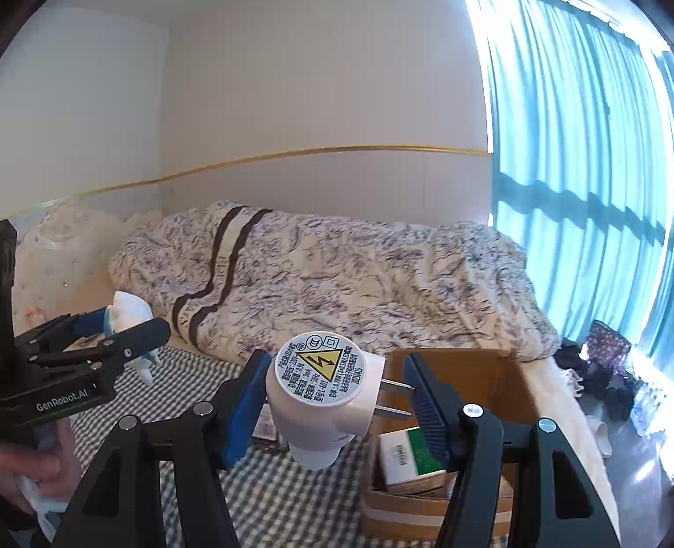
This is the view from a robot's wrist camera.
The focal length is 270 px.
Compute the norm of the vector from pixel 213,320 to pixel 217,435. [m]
About 0.724 metres.

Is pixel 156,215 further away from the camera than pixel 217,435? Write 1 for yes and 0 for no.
1

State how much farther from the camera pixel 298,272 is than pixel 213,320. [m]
Pixel 298,272 sits 0.175 metres further back.

